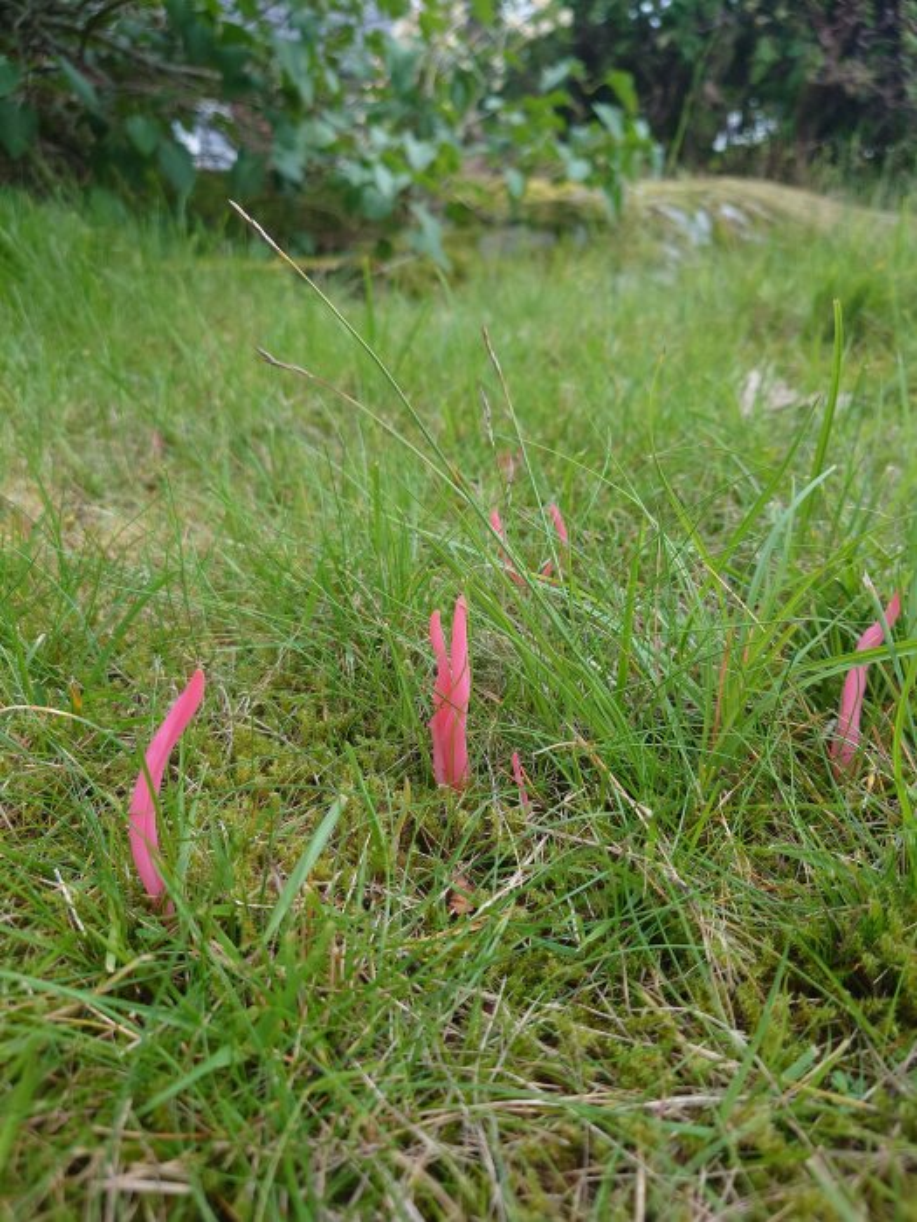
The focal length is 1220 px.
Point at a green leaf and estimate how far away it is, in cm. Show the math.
Location: (304, 866)
Endpoints: (264, 940), (343, 796)
Apparent size = sqrt((343 - 264)**2 + (940 - 796)**2) = 164 px
True size ~ 4.0 cm
Distance = focal length * true size / apparent size = 1220 * 4.0 / 164 = 29.8 cm
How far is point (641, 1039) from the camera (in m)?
0.297
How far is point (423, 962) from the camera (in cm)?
31.0
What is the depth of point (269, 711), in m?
0.389
